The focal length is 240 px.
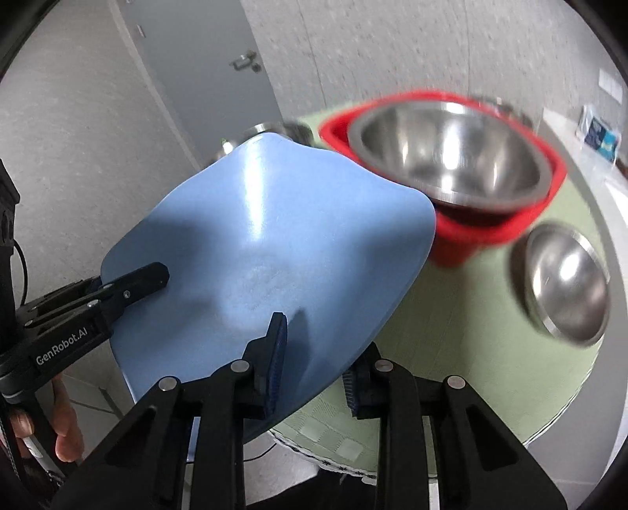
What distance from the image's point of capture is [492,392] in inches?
5.04

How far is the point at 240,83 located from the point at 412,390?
136.5 centimetres

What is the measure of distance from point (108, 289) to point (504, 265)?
0.334 metres

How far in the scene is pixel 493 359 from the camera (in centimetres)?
14.3

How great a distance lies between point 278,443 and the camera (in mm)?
156

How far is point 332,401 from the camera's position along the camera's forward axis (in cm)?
16.2

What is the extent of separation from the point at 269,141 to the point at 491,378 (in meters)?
0.261

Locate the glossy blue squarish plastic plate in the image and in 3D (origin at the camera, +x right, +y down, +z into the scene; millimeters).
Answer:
(275,243), at (-24, -11, 173)

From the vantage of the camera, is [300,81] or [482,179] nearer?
[482,179]

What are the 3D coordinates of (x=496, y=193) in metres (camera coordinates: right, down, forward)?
(0.187, -0.066, 0.181)

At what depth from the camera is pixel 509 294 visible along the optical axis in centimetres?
16.5

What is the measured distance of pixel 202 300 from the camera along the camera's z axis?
16.7cm

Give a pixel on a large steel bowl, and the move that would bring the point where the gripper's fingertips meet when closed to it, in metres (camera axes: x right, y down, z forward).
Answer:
(451,153), offset (0.161, -0.157, 0.090)

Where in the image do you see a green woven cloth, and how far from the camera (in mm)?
(471,345), 155 mm

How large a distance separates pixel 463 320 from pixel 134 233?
0.933 ft

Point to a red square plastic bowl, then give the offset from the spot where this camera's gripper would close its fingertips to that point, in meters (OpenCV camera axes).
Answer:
(491,232), offset (0.115, -0.054, -0.009)

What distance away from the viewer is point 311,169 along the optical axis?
6.16 inches

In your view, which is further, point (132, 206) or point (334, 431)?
point (132, 206)

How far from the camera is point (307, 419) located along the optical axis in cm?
15.8

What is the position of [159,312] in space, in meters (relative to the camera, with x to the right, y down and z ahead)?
(-0.111, 0.039, 0.150)
